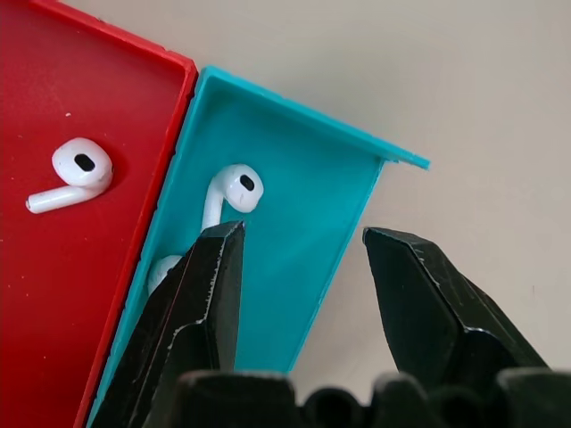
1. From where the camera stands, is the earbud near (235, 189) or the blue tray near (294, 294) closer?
The earbud.
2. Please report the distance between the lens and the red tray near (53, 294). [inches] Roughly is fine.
Approximately 5 in.
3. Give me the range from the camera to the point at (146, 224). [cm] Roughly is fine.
Approximately 12 cm.
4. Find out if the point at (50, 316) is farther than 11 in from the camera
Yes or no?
No.
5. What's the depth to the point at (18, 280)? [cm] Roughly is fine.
Approximately 12 cm.
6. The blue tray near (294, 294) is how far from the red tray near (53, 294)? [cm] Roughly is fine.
Approximately 9 cm.
